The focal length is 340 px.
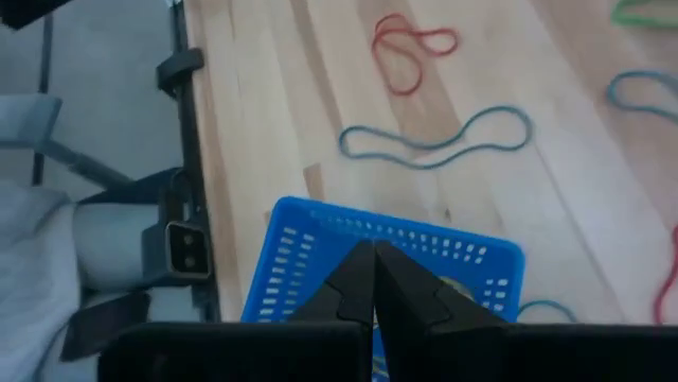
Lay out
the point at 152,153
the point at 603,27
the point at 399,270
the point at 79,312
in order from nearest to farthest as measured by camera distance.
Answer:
1. the point at 399,270
2. the point at 603,27
3. the point at 79,312
4. the point at 152,153

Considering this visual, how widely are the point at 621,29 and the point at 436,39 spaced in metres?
0.132

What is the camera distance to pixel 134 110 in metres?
1.542

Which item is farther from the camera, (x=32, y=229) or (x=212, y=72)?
(x=32, y=229)

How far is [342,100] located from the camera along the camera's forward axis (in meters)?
0.306

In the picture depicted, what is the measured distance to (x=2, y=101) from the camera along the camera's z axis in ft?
2.151

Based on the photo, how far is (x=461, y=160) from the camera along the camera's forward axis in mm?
261

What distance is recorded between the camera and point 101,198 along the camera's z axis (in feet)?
2.352

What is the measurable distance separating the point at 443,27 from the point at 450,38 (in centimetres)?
1.4

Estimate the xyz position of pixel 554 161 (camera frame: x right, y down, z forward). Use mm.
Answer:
(151, -23, 242)

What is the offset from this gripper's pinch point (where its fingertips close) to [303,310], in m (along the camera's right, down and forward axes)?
(-0.017, 0.003, -0.046)

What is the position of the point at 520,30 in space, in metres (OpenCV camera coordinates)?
(0.145, -0.132, 0.275)

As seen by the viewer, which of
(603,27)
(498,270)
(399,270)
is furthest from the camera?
(603,27)

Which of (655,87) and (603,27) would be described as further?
(603,27)

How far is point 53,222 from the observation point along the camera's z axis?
60.3 centimetres

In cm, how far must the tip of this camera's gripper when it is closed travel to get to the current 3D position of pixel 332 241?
16.2

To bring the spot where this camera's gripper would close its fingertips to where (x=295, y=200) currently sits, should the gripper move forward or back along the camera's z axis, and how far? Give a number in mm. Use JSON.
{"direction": "forward", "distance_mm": 119}

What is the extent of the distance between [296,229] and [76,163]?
0.874m

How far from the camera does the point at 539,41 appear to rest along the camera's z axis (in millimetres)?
268

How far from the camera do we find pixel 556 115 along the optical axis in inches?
9.83

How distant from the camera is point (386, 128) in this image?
286 millimetres

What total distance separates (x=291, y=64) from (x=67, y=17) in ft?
7.774

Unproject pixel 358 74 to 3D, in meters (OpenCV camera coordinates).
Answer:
(0.016, -0.107, 0.309)

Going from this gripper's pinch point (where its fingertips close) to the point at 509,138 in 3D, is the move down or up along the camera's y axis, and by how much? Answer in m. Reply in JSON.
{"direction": "up", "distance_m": 0.060}

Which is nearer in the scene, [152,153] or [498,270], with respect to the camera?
[498,270]

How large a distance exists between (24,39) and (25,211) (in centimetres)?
214.3

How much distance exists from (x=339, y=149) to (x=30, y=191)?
630 millimetres
